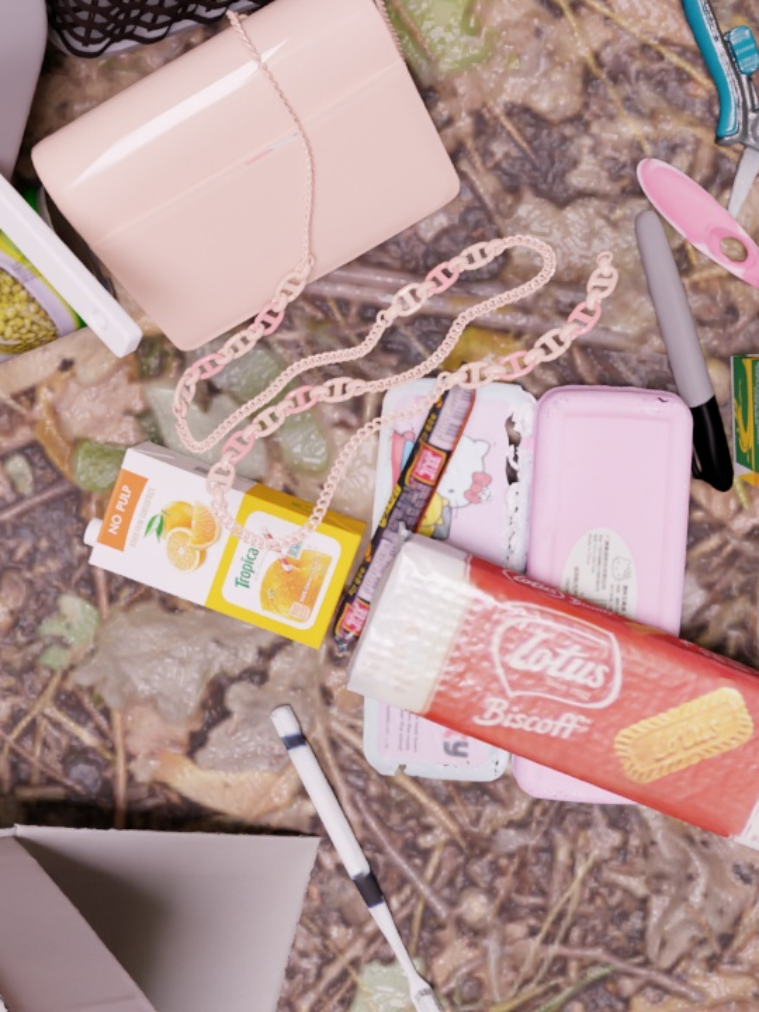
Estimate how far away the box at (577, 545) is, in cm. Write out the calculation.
Endpoints: (617, 386), (483, 782)
True span ≈ 20.0 cm
Span in pixels = √((617 - 483)² + (782 - 386)²) = 418 px
Focal length ≈ 1290 px
Distance from the camera = focal length · true span / span in pixels = 1290 · 20.0 / 418 = 61.7 cm
